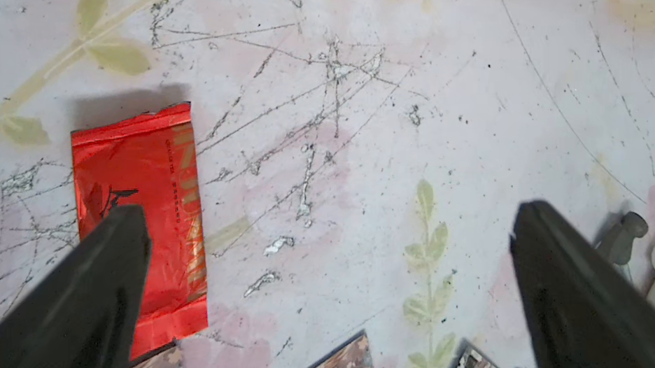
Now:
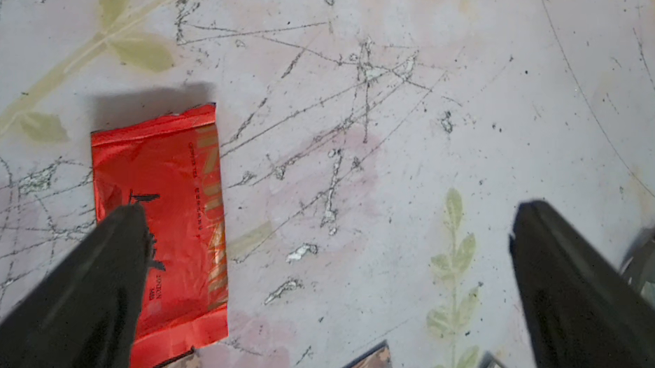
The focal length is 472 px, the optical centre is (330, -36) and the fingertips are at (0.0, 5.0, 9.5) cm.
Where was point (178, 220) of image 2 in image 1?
[156, 214]
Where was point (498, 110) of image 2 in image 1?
[463, 103]
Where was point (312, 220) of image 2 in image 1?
[288, 214]
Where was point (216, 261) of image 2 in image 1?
[194, 253]
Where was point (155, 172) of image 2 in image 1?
[133, 169]
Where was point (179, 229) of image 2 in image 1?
[158, 222]
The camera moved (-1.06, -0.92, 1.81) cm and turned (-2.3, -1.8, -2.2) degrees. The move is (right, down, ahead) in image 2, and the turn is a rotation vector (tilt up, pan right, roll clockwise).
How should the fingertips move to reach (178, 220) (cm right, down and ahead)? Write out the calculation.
Same point in image 1: (156, 214)
Lens distortion: small
Without the rotation = (156, 214) rotated by (2.3, 1.8, 2.2) degrees = (167, 181)
Disparity in y = 181 - 220 = -39 px
Pixels from centre = 181 - (-36) = 217 px
Depth = (focal length * move down - pixels from centre * move ahead) / disparity = (472 * (-0.92) - 217 * 1.81) / (-39) = (-434.24 - 392.77) / (-39) = -827.01 / (-39) = 21.2 cm
Right of the camera ≈ -6.8 cm
Down from the camera ≈ 10.8 cm
Offset = (right, down, depth) - fingertips = (-6.8, 10.8, 21.2) - (0.0, 5.0, 9.5) = (-6.8, 5.8, 11.7) cm
Between the fingers? no
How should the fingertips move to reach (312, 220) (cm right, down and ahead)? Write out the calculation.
Same point in image 1: (288, 214)
Lens distortion: small
Without the rotation = (288, 214) rotated by (2.3, 1.8, 2.2) degrees = (295, 188)
Disparity in y = 188 - 220 = -32 px
Pixels from centre = 188 - (-36) = 224 px
Depth = (focal length * move down - pixels from centre * move ahead) / disparity = (472 * (-0.92) - 224 * 1.81) / (-32) = (-434.24 - 405.44) / (-32) = -839.68 / (-32) = 26.2 cm
Right of the camera ≈ -1.0 cm
Down from the camera ≈ 13.4 cm
Offset = (right, down, depth) - fingertips = (-1.0, 13.4, 26.2) - (0.0, 5.0, 9.5) = (-1.0, 8.4, 16.7) cm
Between the fingers? no
